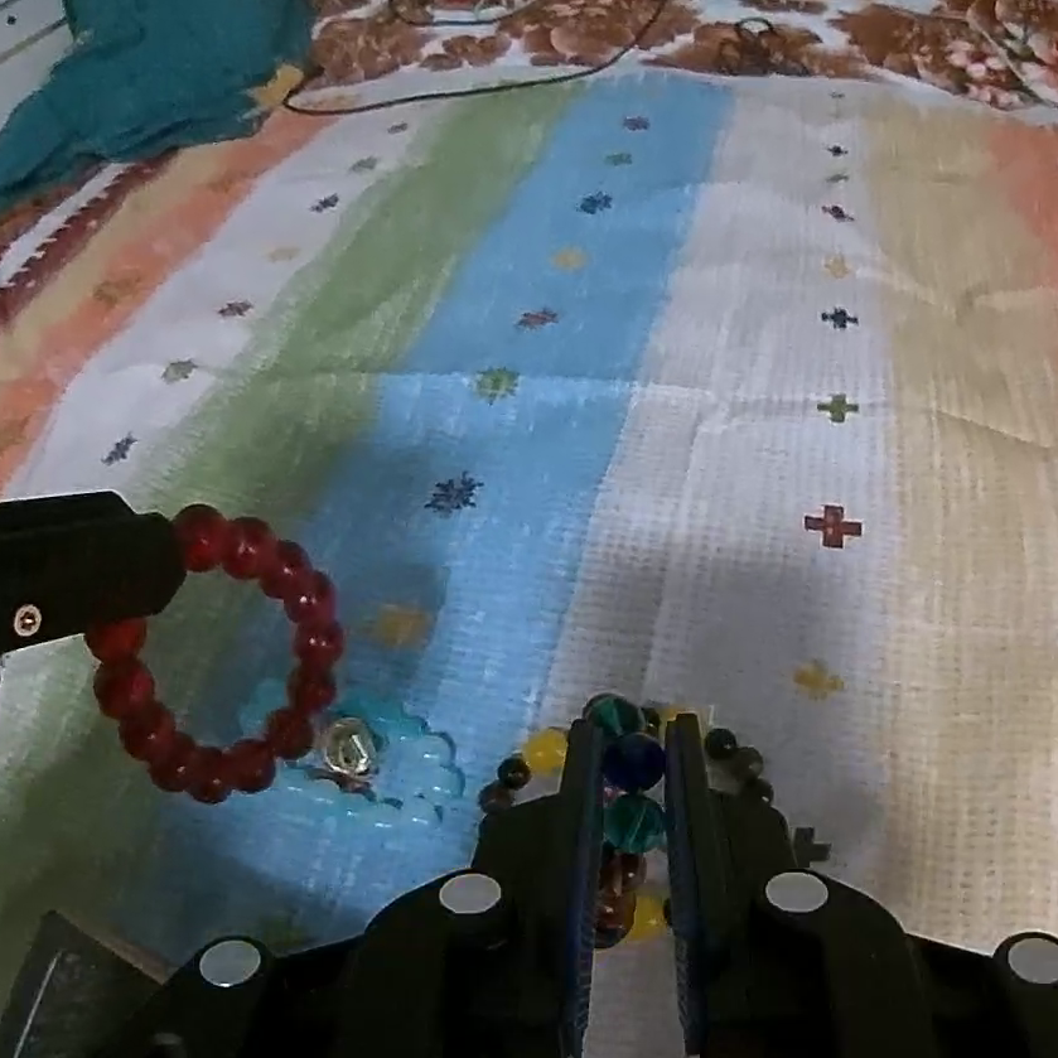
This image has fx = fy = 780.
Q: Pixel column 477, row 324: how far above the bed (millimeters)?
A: It's 0 millimetres up.
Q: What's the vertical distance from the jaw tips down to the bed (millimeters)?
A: I'd estimate 88 millimetres.
